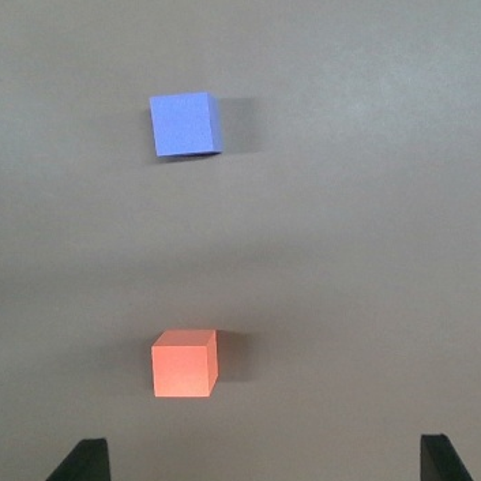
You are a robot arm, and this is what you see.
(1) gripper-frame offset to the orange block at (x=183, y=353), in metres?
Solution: 0.115 metres left, 0.100 metres down and 0.411 metres forward.
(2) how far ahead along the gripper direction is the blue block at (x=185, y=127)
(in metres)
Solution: 0.392 metres.
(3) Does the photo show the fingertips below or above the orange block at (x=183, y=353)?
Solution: Below.
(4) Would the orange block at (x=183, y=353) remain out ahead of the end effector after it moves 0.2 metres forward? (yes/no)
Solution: Yes.
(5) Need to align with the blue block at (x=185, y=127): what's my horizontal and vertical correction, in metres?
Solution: 0.102 metres left and 0.143 metres up.
